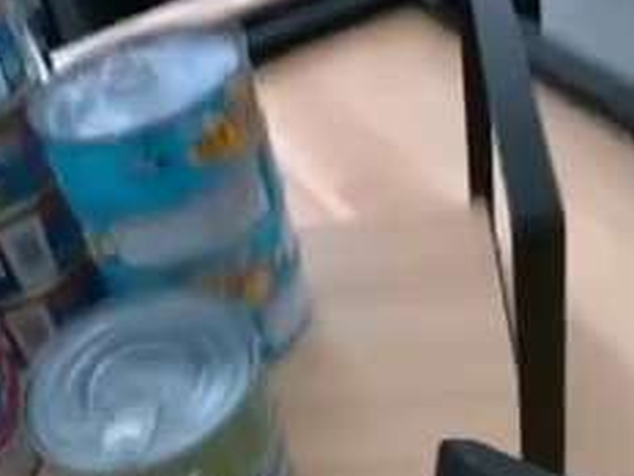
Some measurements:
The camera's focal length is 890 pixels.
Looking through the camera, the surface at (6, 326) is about 38.2 centimetres away.
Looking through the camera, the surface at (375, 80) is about 67.0 centimetres away.
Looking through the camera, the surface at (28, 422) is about 29.2 centimetres away.
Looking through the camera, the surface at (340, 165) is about 58.9 centimetres away.
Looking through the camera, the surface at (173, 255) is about 32.8 centimetres away.
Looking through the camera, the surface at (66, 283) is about 38.6 centimetres away.
